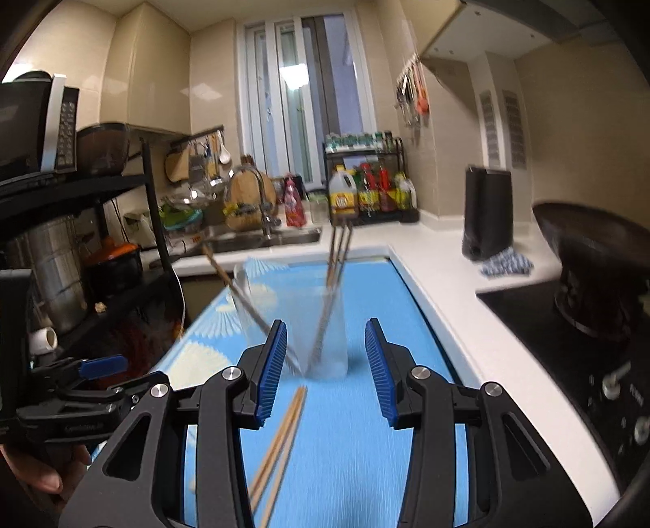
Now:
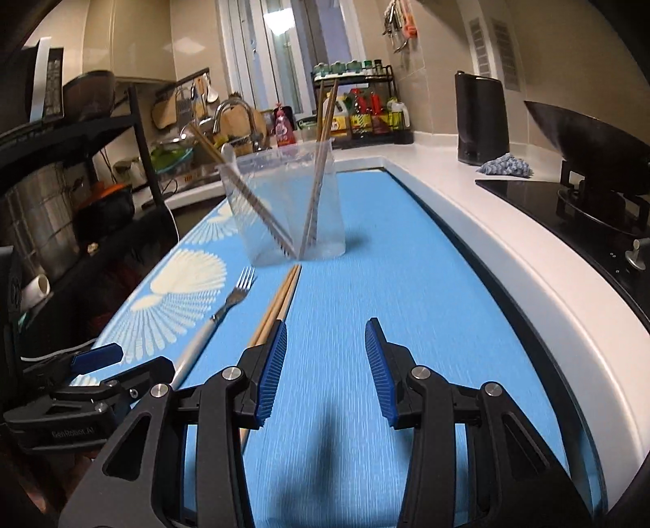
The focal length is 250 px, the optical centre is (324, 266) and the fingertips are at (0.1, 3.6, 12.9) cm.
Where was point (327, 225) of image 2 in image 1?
[331, 344]
